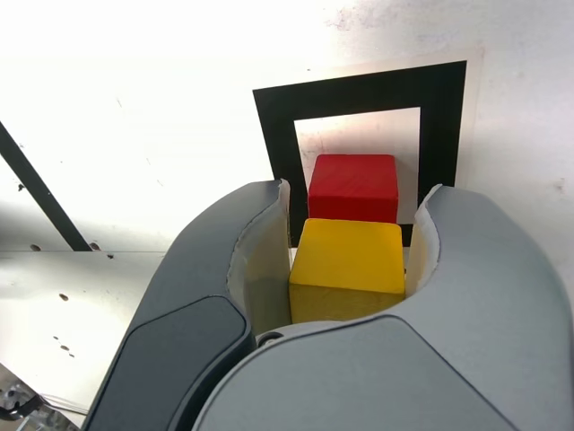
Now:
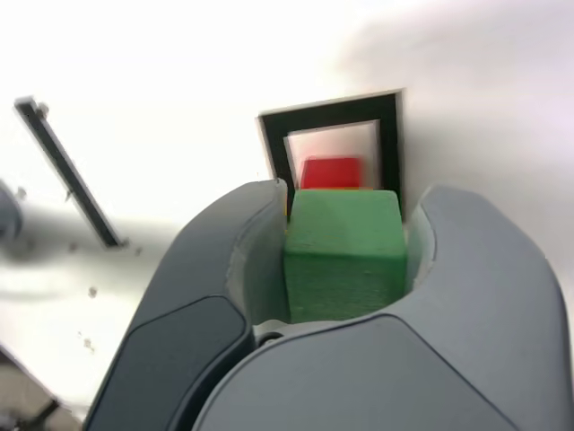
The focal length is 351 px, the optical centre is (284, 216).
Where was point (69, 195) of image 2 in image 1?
[22, 189]
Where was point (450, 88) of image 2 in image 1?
[550, 57]
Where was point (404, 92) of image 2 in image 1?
[474, 64]
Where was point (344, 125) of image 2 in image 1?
[379, 110]
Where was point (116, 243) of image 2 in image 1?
[82, 248]
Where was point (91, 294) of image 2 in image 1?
[63, 299]
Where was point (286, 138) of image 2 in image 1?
[297, 125]
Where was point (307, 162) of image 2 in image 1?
[320, 160]
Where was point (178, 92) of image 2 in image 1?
[146, 55]
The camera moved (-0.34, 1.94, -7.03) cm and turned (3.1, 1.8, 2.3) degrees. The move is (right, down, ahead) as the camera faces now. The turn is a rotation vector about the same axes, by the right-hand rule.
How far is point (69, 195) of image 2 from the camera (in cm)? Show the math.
In image 1: (22, 189)
Lens distortion: small
Corrected for the turn = (22, 189) rotated by (-3.1, -1.8, -2.3) degrees = (4, 219)
Disparity in x = 4 - 69 = -65 px
Pixels from centre = 4 - 284 = -280 px
Depth = (focal length * move right - pixels from centre * move ahead) / disparity = (351 * (-0.34) - (-280) * (-7.03)) / (-65) = (-119.34 - 1968.4) / (-65) = -2087.74 / (-65) = 32.1 cm
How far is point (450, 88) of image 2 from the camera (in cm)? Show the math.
In image 1: (550, 57)
Lens distortion: small
Corrected for the turn = (550, 57) rotated by (-3.1, -1.8, -2.3) degrees = (521, 73)
Disparity in x = 521 - 450 = 71 px
Pixels from centre = 521 - 284 = 237 px
Depth = (focal length * move right - pixels from centre * move ahead) / disparity = (351 * (-0.34) - 237 * (-7.03)) / 71 = (-119.34 - (-1666.11)) / 71 = 1546.77 / 71 = 21.8 cm
